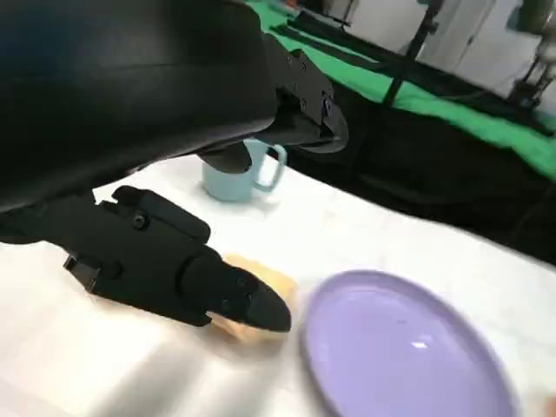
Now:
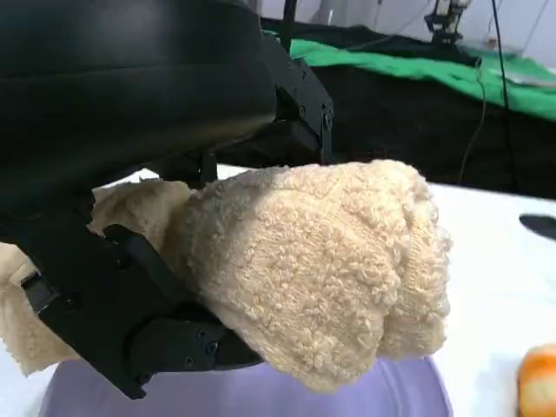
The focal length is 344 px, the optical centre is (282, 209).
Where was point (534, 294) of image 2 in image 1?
out of view
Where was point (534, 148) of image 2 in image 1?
out of view
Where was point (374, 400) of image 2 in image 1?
[462, 389]
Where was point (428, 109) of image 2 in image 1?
[501, 173]
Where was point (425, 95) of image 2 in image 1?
[502, 161]
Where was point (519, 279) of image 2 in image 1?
out of view
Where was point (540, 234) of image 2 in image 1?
out of view
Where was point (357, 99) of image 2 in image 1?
[441, 148]
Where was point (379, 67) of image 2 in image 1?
[469, 127]
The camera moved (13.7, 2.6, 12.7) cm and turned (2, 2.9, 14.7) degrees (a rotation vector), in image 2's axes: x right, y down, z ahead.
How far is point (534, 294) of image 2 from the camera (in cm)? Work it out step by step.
In image 1: out of view, so can't triangulate
Depth by eye ≈ 28.5 cm
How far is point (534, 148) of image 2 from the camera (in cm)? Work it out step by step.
In image 1: out of view, so can't triangulate
Depth by eye ≈ 65.4 cm
